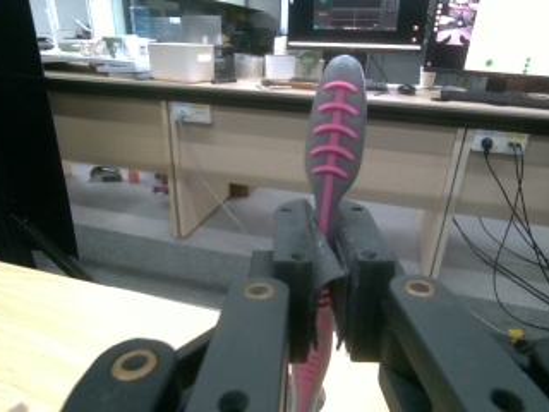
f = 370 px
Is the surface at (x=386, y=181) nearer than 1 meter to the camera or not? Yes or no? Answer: No
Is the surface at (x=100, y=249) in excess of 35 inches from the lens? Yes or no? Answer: Yes
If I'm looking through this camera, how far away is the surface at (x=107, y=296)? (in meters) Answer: The surface at (x=107, y=296) sits about 0.477 meters away.
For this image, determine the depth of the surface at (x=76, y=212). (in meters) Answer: Looks like 2.108 meters.
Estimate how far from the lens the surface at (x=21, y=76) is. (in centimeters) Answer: I'd estimate 118.3 centimeters.
